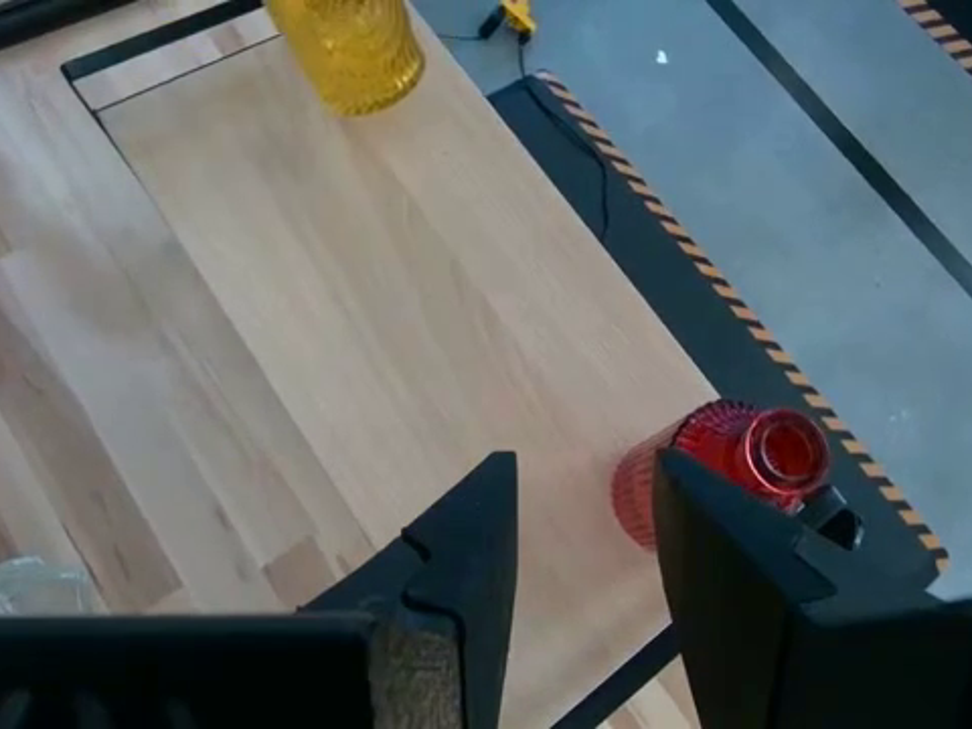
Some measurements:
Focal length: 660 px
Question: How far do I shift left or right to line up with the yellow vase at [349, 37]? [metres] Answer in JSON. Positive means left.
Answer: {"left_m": 0.098}

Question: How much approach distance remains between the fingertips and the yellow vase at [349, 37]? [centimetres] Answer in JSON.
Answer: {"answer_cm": 25.8}

